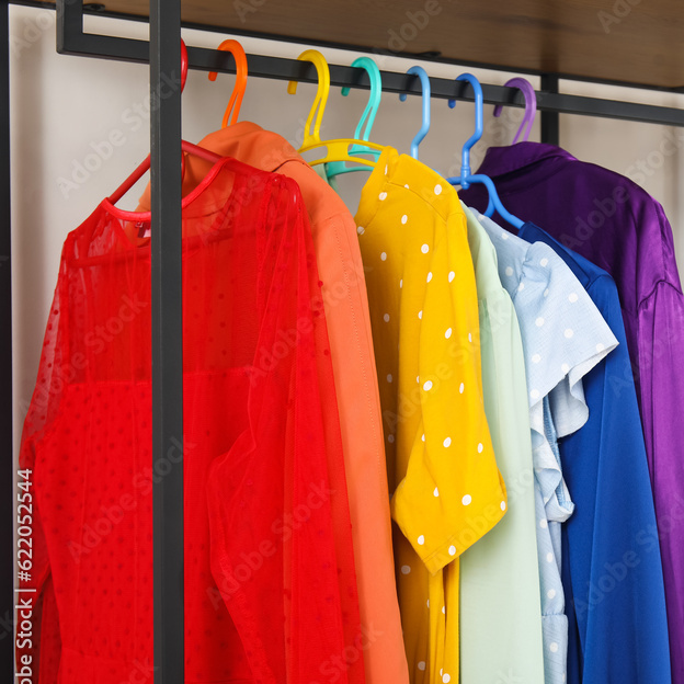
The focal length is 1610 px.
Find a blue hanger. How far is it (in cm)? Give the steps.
Location: (468, 166)
Opposite edges: (460, 75), (492, 215)
Size in the image = √((492 - 460)² + (215 - 75)²) = 144 px
Actual size ≈ 21.4 cm
Depth = focal length × actual size / size in the image = 1610 × 21.4 / 144 = 239.3 cm
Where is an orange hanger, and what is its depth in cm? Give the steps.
Location: (239, 81)
Opposite edges: (232, 123), (236, 40)
Size in the image = √((236 - 232)² + (123 - 40)²) = 83 px
Actual size ≈ 11.3 cm
Depth = focal length × actual size / size in the image = 1610 × 11.3 / 83 = 219.2 cm
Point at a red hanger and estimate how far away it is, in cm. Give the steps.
Location: (184, 147)
Opposite edges: (116, 202), (184, 44)
Size in the image = √((184 - 116)² + (202 - 44)²) = 172 px
Actual size ≈ 22.6 cm
Depth = focal length × actual size / size in the image = 1610 × 22.6 / 172 = 211.5 cm
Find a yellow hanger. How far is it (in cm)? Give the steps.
Location: (318, 118)
Opposite edges: (303, 53), (342, 161)
Size in the image = √((342 - 303)² + (161 - 53)²) = 115 px
Actual size ≈ 16.3 cm
Depth = focal length × actual size / size in the image = 1610 × 16.3 / 115 = 228.2 cm
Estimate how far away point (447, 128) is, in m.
2.792
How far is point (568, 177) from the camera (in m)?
2.461
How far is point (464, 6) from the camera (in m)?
2.355
